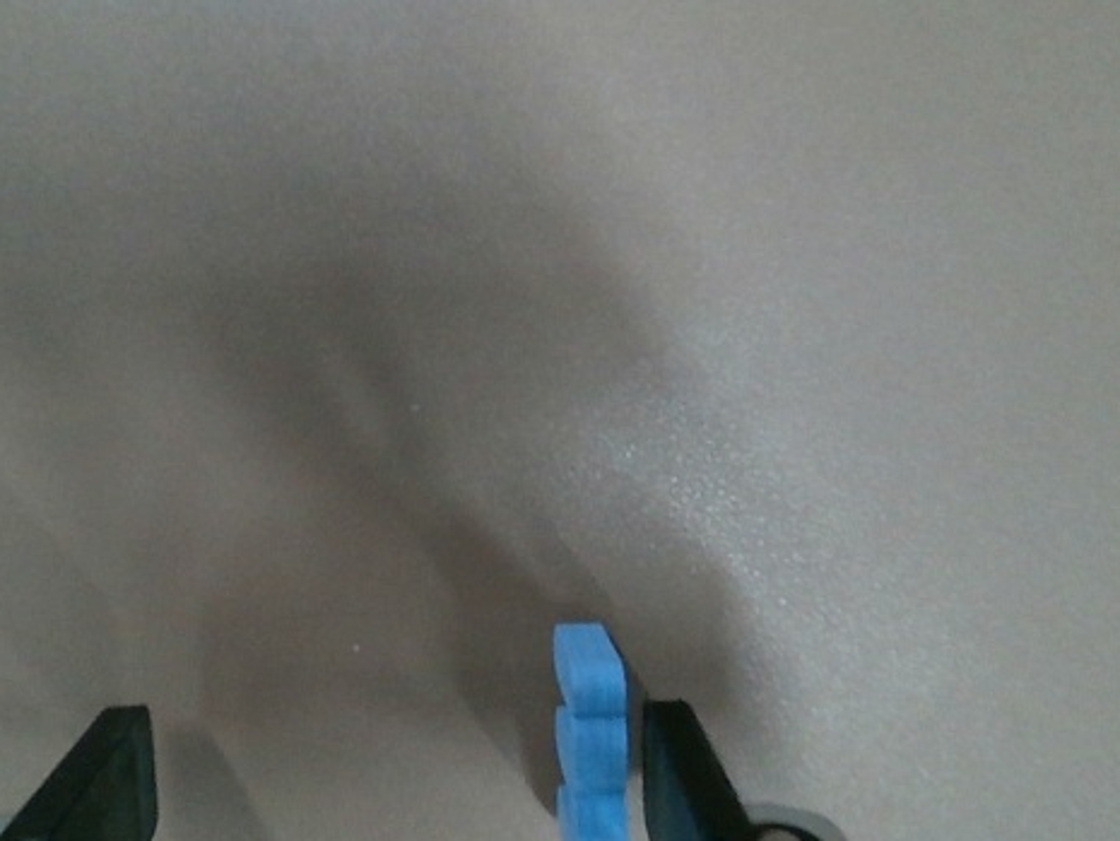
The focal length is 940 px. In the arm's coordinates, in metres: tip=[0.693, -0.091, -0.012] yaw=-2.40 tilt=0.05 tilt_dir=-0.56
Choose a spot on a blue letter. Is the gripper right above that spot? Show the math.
Blue letter: at (591, 786)
Where the gripper would land: (399, 726)
Offset right in the image: about 0.030 m
Offset up in the image: about 0.004 m
Image right, in the arm's axes = (cos(yaw), sin(yaw)) = (cos(-2.40), sin(-2.40)) = (-0.737, -0.675)
Image up, in the arm's axes = (-sin(yaw), cos(yaw)) = (0.675, -0.737)
Move = offset right * image right + offset up * image up = 0.030 * (-0.737, -0.675) + 0.004 * (0.675, -0.737) = (-0.019, -0.023) m
New position = tip + move = (0.693, -0.091) + (-0.019, -0.023) = (0.674, -0.114) m
Length of the move = sqrt((-0.019)^2 + (-0.023)^2) = 0.030 m
Lined up (within 0.02 m)? 0.030 >= 0.02, so no
